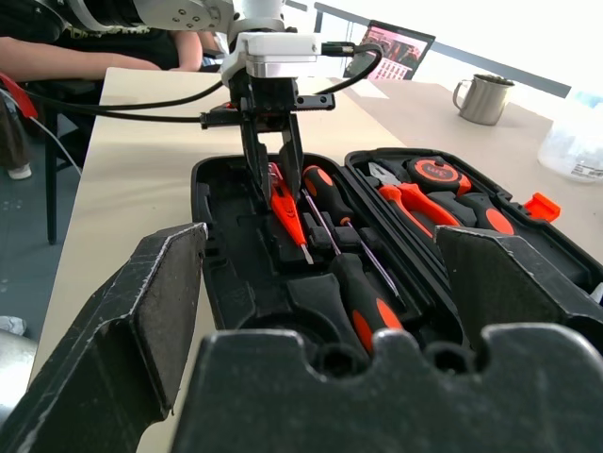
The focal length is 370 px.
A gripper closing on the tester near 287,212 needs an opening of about 0.8 in.
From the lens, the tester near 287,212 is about 11.5 in away.
